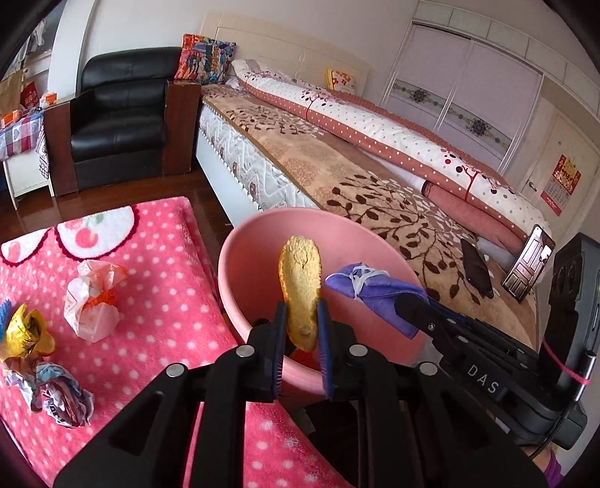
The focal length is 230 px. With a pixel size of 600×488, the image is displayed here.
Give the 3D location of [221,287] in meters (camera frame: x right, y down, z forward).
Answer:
(-0.061, 0.030, 0.167)

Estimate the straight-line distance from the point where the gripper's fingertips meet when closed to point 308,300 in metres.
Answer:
0.010

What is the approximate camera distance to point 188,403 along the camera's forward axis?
56mm

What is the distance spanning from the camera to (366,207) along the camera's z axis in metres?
0.400

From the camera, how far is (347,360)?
7.5cm

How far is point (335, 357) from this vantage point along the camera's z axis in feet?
0.249

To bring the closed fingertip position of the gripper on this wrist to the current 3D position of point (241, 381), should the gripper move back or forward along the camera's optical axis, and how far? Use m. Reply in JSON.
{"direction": "back", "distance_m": 0.066}

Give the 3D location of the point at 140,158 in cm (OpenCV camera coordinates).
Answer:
(-84.1, -46.8, 93.1)

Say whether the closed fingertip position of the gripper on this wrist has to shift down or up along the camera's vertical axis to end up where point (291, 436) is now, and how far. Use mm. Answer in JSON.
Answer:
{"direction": "down", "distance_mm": 97}

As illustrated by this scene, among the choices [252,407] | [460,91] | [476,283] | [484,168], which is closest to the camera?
[252,407]

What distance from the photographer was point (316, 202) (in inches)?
17.61

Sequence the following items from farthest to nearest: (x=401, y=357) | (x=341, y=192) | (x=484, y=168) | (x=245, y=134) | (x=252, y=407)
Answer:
(x=484, y=168) → (x=245, y=134) → (x=341, y=192) → (x=401, y=357) → (x=252, y=407)

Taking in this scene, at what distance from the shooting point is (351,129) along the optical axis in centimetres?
62.1

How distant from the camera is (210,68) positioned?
1.110 meters

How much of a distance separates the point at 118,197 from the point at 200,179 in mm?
483

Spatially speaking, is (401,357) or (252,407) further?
(401,357)

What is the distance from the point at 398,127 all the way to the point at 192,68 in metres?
1.353

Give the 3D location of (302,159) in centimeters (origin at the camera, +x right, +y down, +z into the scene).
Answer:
(0.4, -20.1, 50.0)

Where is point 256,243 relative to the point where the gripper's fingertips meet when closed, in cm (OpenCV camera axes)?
(-4.8, -3.9, 12.1)

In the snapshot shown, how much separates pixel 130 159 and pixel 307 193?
105.8 cm

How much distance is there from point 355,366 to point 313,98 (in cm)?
89.3

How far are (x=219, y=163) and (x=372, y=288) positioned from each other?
881mm

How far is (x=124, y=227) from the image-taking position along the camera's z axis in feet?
0.678

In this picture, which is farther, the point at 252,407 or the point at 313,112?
the point at 313,112

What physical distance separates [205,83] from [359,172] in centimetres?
137.2

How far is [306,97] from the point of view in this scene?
2.468 feet

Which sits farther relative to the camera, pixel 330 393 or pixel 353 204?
pixel 353 204
